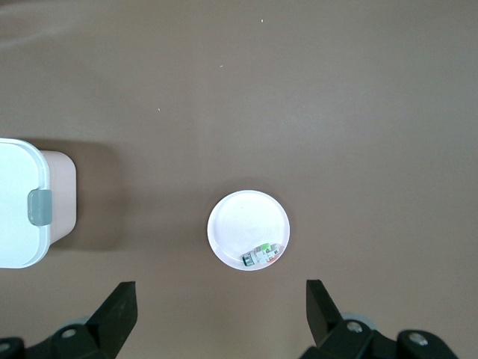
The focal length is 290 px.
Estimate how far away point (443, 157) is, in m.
0.634
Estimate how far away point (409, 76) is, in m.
0.620
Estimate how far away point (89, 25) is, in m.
0.630
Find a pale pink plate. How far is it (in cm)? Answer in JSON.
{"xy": [243, 217], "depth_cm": 65.8}
